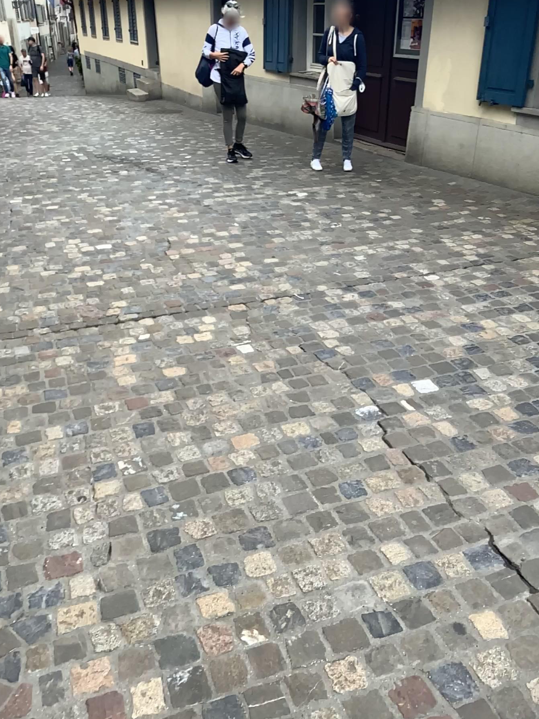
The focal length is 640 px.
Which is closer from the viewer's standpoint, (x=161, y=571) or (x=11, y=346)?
(x=161, y=571)

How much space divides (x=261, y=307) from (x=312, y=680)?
7.33ft

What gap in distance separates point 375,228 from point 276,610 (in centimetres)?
366

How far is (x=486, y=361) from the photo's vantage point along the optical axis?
298cm

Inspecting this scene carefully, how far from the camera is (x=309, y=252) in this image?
4.36 meters

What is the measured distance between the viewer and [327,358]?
2998 mm

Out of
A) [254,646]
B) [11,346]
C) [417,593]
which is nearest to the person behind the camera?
[254,646]

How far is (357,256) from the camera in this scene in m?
4.31

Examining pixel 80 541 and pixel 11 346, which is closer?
pixel 80 541

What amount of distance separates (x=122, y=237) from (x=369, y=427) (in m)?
2.86

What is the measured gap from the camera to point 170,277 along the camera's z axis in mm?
3955

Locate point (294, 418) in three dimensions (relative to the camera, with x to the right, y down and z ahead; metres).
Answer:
(0.10, 0.24, 2.57)

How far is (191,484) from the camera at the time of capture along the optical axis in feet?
7.24

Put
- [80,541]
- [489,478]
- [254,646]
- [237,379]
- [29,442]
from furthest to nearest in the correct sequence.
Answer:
1. [237,379]
2. [29,442]
3. [489,478]
4. [80,541]
5. [254,646]

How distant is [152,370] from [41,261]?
5.94ft

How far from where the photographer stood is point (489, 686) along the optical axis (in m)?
1.55

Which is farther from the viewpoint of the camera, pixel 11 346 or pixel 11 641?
pixel 11 346

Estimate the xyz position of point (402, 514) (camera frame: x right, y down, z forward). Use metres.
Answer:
(0.43, 0.50, 2.09)

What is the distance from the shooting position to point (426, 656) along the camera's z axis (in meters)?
1.62

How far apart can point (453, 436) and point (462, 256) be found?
2.18 meters

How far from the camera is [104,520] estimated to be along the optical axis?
2.05m

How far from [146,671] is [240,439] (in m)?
1.00

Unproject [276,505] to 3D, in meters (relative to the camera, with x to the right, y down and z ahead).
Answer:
(0.02, 0.48, 2.12)
